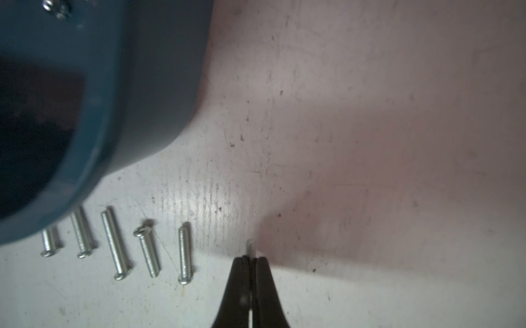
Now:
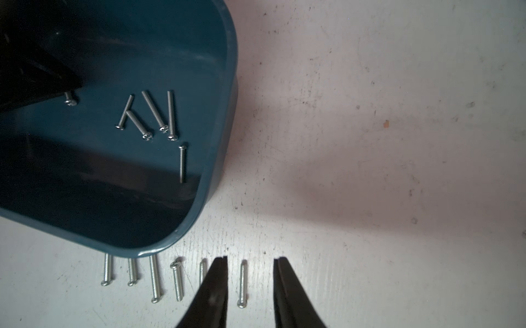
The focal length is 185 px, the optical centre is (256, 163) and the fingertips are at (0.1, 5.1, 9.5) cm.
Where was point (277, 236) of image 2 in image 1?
[300, 191]
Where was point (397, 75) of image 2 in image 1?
out of view
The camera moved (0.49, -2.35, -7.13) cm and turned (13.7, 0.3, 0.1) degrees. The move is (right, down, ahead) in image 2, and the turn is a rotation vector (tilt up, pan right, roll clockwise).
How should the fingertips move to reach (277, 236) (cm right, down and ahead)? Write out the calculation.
Same point in image 1: (300, 191)
Lens distortion: small
Without the rotation = (300, 191) rotated by (-13.7, -0.3, -0.1) degrees = (302, 239)
Shift in x = 302 − 277 = 25 px
Pixels from centre = 302 − 256 = 46 px
Depth = (focal length × move right − pixels from centre × move ahead) ÷ shift = (185 × 0.49 − 46 × (-7.13)) ÷ 25 = (90.65 − (-327.98)) ÷ 25 = 418.63 ÷ 25 = 16.7 cm
Right of the camera ≈ 1.9 cm
Down from the camera ≈ 6.2 cm
From the fingertips = (right, down, depth) − fingertips = (1.9, 6.2, 16.7) − (0.1, 5.1, 9.5) = (1.8, 1.1, 7.2) cm
Between the fingers? no
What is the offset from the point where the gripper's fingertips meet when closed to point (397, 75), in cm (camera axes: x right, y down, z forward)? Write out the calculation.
Same point in image 1: out of view, so can't triangulate
Depth ≈ 15.7 cm
Right of the camera ≈ 12.0 cm
Down from the camera ≈ -7.0 cm
From the fingertips = (right, down, depth) − fingertips = (12.0, -7.0, 15.7) − (0.1, 5.1, 9.5) = (11.9, -12.1, 6.2) cm
Between the fingers? no
